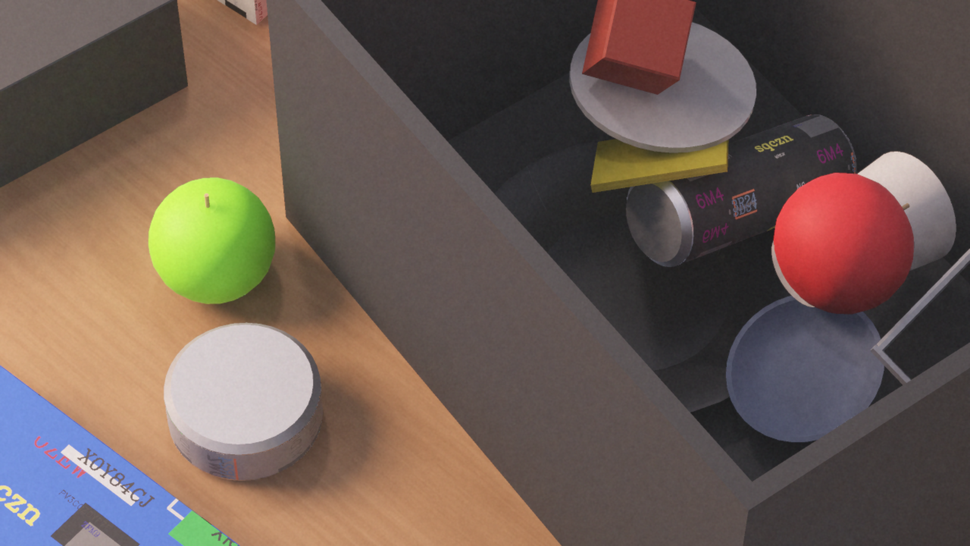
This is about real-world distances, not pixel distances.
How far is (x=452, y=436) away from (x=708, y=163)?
0.21 m

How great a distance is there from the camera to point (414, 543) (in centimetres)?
153.8

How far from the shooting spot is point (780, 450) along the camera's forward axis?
5.148ft

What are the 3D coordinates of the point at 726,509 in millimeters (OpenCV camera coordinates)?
(111, 109, 1318)

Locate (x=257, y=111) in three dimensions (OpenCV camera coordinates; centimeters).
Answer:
(-13.5, -9.6, 170.8)

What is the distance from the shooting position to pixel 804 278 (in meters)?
1.47

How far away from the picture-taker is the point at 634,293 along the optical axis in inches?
63.94

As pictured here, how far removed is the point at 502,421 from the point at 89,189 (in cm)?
31.2

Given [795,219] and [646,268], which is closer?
[795,219]

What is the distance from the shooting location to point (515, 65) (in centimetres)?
167.9

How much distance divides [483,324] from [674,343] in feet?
0.56

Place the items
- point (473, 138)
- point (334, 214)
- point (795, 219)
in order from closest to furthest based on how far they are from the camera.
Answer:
point (795, 219), point (334, 214), point (473, 138)

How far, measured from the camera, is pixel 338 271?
5.348ft

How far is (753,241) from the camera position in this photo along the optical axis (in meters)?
1.63

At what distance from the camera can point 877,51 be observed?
5.222 feet

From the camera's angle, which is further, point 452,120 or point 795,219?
point 452,120

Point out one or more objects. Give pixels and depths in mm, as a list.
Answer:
- can (243, 401): 1548 mm

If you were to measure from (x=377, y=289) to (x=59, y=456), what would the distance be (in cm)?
19.8
